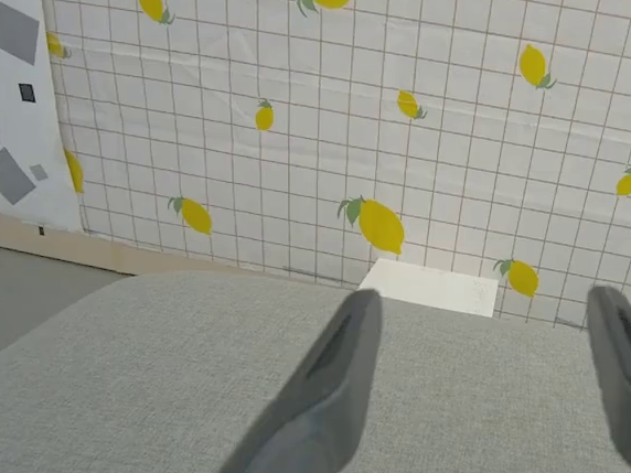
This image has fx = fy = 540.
- What's the depth of the point at (17,104) in this frame? [centimeters] Just the number.
= 113.2
- Depth of the point at (397,118) from the viewer? [centimeters] Just the number.
= 87.7
- How far off is the point at (579,28) from whoever took this picture? [centimeters] Just the number.
= 72.5
- Now determine: the point at (559,431) or the point at (538,268), which is farther from the camera?
= point at (538,268)
- Tell me how far into the scene the point at (300,74) sits, measured from the camera. [centimeters] Just the number.
= 91.0
- Depth reading at the point at (247,282)? [centimeters] Just the number.
= 49.3
